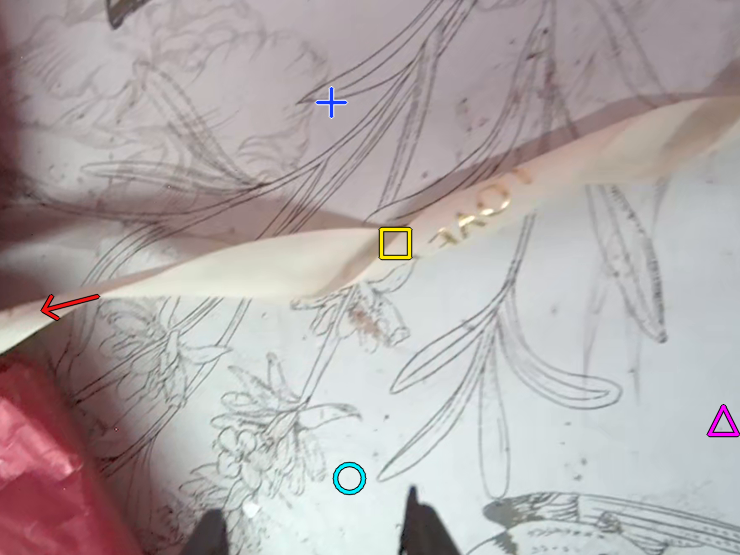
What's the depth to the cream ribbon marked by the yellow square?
Around 190 mm.
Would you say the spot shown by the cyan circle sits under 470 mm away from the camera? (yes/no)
yes
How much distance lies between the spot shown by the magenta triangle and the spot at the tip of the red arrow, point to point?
Looks like 214 mm.
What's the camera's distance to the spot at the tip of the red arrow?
Somewhere near 178 mm.
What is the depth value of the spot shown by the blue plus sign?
Approximately 186 mm.
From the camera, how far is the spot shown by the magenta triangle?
187 mm, roughly.
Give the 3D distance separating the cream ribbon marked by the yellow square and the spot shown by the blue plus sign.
Roughly 49 mm.
